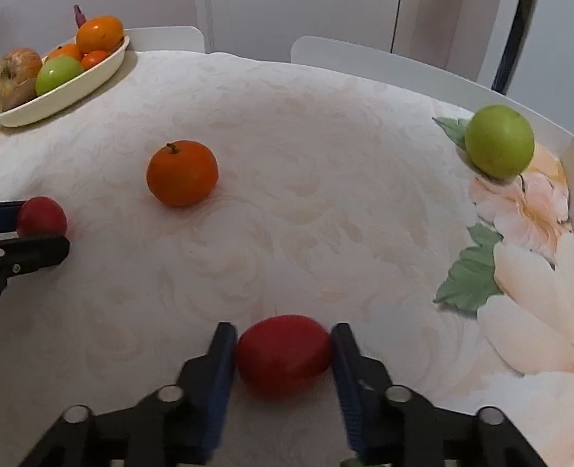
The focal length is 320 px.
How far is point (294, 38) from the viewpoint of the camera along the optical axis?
105.1 centimetres

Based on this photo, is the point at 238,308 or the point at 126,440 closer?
the point at 126,440

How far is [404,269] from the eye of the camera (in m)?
0.143

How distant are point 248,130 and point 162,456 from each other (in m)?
0.197

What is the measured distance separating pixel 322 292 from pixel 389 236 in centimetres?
4.8

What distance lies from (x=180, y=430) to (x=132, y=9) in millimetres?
1206

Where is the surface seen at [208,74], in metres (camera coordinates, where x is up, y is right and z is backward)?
(0.150, -0.073, -0.269)

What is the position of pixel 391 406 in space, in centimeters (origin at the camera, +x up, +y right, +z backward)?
(-4.4, 2.7, -7.0)

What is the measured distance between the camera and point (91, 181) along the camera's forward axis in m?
0.181

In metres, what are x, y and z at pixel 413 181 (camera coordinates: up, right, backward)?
(0.032, 0.076, -0.181)

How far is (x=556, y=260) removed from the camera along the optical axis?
0.144 meters

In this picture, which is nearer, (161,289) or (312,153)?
(161,289)

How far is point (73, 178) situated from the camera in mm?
184

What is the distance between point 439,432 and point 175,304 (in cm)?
11.2

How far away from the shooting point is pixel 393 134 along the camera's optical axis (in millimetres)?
212

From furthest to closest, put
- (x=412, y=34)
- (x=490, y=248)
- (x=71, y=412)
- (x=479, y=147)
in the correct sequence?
(x=412, y=34), (x=479, y=147), (x=490, y=248), (x=71, y=412)

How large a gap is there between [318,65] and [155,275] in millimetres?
231

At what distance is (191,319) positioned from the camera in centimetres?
12.6

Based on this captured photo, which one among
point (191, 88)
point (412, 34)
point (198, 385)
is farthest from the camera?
point (412, 34)

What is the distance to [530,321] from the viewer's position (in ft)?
0.402

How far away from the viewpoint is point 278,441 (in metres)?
0.097

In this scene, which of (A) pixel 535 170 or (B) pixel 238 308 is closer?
(B) pixel 238 308
